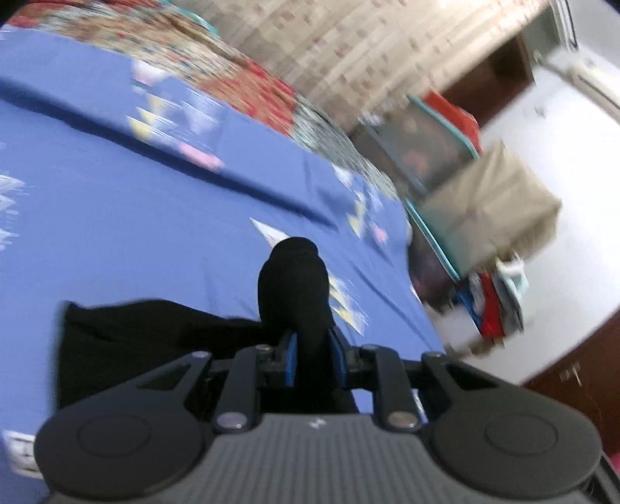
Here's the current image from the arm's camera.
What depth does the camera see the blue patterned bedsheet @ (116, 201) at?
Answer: around 31.1cm
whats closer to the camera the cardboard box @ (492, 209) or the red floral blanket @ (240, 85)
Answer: the red floral blanket
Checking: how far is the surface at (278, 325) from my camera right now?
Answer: around 14.7cm
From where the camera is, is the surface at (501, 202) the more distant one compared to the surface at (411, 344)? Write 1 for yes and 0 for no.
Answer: 1
